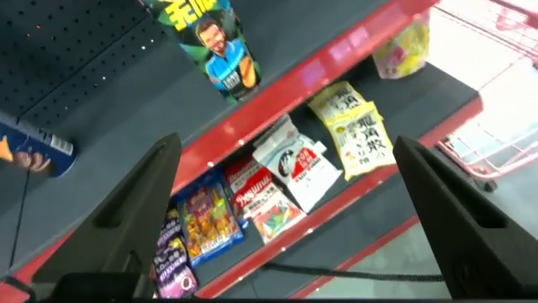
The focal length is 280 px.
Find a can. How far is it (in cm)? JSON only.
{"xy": [44, 154], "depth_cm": 42.6}
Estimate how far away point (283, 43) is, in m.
0.374
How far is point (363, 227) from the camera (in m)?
1.000
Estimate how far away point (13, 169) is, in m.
0.563
